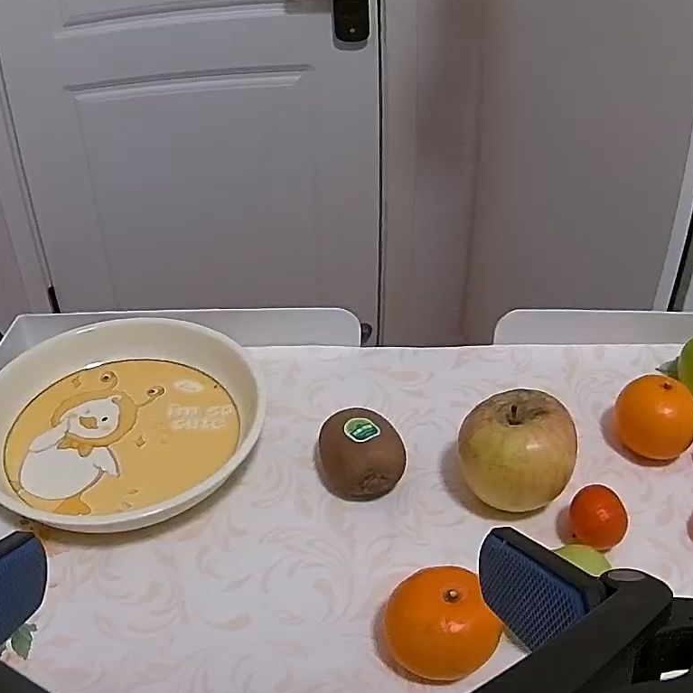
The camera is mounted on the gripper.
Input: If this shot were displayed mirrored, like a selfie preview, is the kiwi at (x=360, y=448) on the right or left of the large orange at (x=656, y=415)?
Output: right
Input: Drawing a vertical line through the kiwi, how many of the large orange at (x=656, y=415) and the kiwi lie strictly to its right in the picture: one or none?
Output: one
